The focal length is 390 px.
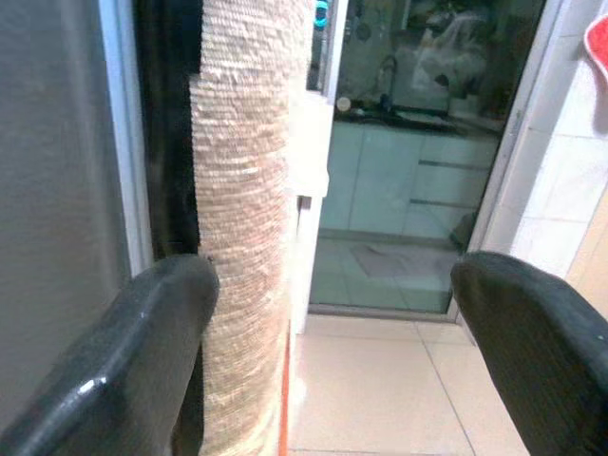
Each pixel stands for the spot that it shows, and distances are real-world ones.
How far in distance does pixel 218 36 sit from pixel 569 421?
10.0 cm

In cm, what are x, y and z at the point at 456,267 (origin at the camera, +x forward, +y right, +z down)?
(10.5, 4.0, 1.0)

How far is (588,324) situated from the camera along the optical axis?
2.48 inches

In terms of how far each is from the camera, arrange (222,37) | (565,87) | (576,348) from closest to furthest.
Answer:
(576,348) < (222,37) < (565,87)

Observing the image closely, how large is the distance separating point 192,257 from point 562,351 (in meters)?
0.07

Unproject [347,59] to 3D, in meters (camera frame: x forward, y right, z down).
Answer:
(1.012, 0.099, -0.454)

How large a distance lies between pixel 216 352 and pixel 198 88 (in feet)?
0.26

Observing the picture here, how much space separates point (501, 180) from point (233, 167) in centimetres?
121.2

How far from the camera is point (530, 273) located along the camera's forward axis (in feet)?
0.26

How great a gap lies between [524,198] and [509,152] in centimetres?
14.2

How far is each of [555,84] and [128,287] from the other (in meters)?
1.20

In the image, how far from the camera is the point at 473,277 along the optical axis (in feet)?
0.31

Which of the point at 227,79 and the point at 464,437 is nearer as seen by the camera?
the point at 227,79

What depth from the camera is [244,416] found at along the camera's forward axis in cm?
13.7

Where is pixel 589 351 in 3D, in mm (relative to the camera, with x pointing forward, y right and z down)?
(60, 44, 19)

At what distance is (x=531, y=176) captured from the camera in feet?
3.49

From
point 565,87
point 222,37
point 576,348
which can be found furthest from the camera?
point 565,87

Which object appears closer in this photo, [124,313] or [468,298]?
[124,313]

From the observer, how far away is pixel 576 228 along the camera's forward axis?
1.11 metres

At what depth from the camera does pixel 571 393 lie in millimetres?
62

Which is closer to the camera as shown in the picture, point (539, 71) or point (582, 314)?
point (582, 314)

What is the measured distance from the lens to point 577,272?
1.13 m

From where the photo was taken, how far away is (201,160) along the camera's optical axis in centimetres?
9.5
